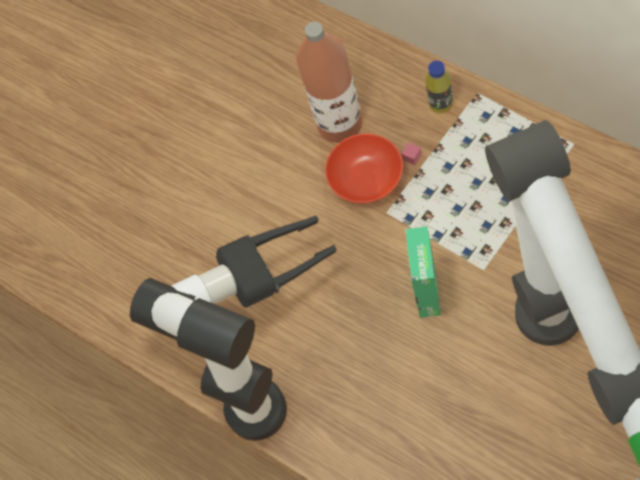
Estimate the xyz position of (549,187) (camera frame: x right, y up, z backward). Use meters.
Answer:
(0.324, 0.074, -1.744)

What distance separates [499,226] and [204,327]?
25.87 inches

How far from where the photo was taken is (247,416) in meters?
2.050

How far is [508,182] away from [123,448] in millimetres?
1524

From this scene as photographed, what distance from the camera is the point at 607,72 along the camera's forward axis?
250.0 centimetres

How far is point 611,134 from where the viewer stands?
8.864 feet

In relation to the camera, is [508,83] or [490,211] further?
[508,83]

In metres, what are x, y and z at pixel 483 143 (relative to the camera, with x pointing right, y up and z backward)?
(0.302, 0.178, -2.279)

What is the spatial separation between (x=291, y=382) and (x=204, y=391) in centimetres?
21.9

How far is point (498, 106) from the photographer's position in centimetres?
230.6

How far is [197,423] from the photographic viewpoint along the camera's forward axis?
2935 mm

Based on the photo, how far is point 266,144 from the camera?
235.0 centimetres

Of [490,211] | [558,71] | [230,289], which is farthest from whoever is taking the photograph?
[558,71]

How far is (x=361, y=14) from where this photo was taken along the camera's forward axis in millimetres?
2911

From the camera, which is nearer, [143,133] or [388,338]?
[388,338]

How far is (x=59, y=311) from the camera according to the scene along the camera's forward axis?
2.269 meters

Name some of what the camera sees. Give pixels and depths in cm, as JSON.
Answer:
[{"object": "bowl", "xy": [364, 168], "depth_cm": 229.1}, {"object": "bottle", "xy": [439, 87], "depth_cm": 224.0}]

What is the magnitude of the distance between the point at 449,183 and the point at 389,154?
123mm
